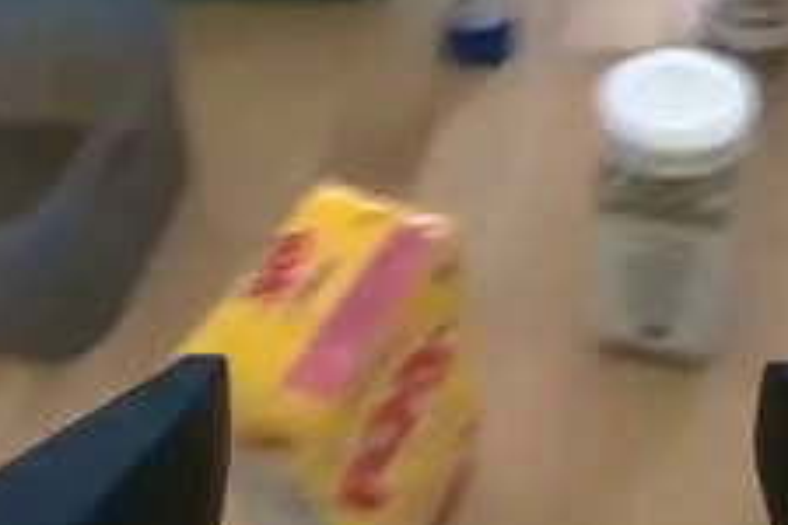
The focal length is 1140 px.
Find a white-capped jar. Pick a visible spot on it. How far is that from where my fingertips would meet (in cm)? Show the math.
Where the fingertips would meet: pixel (490, 410), depth ≈ 11.0 cm
White-capped jar: pixel (674, 99), depth ≈ 33.6 cm
Ahead = object depth − fingertip depth = 33.6 − 11.0 = 22.6 cm
Right of the fingertips ≈ 7.6 cm
Down from the fingertips ≈ -5.2 cm
Distance = √(ahead² + right² + down²) = √(22.6² + 7.6² + (-5.2)²) = 24.4 cm
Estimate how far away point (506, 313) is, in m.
0.426
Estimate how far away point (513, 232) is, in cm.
45.2
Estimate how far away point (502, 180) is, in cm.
47.3
